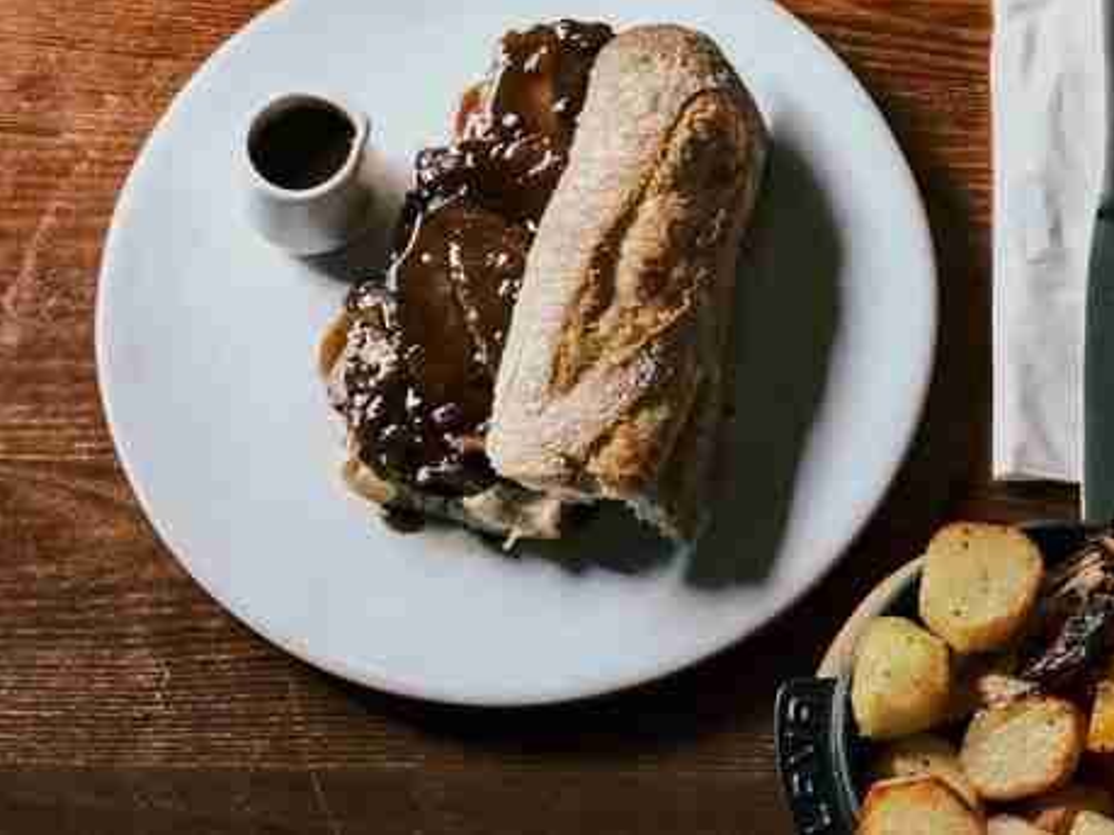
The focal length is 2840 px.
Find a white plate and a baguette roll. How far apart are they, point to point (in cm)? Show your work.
White plate: at (273, 309), depth ~ 104.7 cm
Baguette roll: at (634, 285), depth ~ 98.4 cm
Offset across the image ~ 13.4 cm
Depth offset = 104.7 - 98.4 = 6.3 cm
Straight-line distance = sqrt(offset across the image**2 + depth offset**2) = sqrt(13.4**2 + 6.3**2) = 14.8 cm
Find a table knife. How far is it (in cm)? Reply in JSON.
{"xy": [1110, 260], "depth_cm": 104.1}
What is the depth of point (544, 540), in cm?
99.5
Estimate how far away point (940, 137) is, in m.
1.075
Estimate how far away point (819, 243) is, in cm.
104.3
